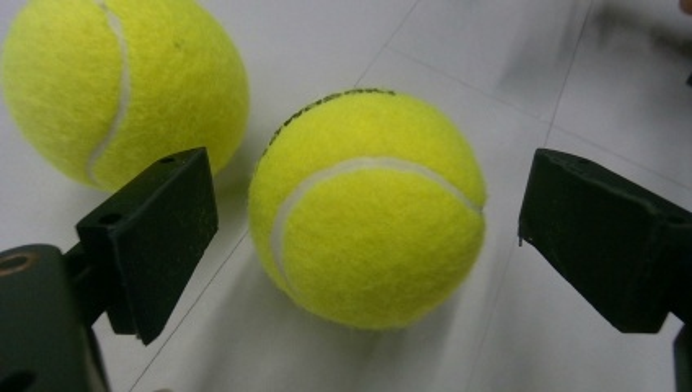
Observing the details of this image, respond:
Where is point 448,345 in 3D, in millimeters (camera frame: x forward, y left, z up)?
(121, -35, -51)

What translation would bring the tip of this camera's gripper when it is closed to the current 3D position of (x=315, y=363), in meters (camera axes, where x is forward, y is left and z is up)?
(0.005, 0.014, -0.058)

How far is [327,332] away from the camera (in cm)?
11.8

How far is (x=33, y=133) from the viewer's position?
8.9 cm

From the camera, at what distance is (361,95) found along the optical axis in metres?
0.089

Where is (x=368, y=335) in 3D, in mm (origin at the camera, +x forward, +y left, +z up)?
(119, -7, -47)

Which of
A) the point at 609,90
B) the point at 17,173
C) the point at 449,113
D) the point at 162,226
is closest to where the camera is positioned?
the point at 162,226

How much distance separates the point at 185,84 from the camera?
0.092 meters

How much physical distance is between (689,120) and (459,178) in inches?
7.54

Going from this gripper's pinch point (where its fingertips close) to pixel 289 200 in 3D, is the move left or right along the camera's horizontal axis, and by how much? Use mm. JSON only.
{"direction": "left", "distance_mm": 17}

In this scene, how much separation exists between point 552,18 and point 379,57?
12.1 centimetres

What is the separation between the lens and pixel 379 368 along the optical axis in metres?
0.115

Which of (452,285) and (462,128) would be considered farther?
(462,128)

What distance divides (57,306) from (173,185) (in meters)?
0.032

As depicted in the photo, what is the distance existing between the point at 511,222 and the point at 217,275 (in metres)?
0.117

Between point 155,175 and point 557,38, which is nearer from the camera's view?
point 155,175

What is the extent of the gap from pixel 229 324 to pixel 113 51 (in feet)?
0.277

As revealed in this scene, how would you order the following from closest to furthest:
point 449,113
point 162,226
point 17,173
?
point 162,226 < point 17,173 < point 449,113

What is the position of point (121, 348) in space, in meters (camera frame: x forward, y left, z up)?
(0.108, 0.069, -0.047)

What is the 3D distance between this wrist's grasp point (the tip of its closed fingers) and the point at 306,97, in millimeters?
73

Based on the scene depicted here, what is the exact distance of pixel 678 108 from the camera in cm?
19.0

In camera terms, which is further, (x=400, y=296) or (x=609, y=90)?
(x=609, y=90)

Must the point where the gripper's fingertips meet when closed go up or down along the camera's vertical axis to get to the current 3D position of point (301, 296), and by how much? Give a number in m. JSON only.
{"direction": "down", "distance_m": 0.029}

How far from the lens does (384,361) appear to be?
11.6 centimetres

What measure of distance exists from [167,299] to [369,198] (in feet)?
0.156

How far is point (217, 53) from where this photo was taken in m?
0.101

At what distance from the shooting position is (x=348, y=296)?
80 millimetres
